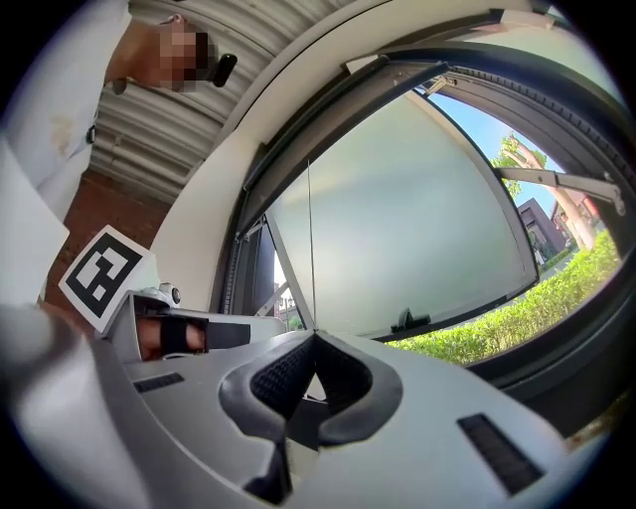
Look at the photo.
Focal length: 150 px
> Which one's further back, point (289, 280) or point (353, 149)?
point (289, 280)
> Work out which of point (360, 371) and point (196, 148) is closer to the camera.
point (360, 371)
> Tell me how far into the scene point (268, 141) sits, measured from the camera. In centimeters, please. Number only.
102.4
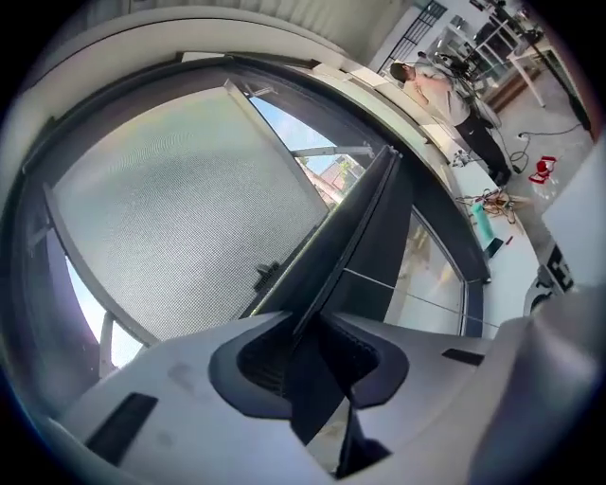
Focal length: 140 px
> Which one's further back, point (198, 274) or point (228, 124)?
point (228, 124)
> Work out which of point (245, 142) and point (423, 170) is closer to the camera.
point (423, 170)
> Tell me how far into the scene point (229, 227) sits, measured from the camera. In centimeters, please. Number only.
41.5
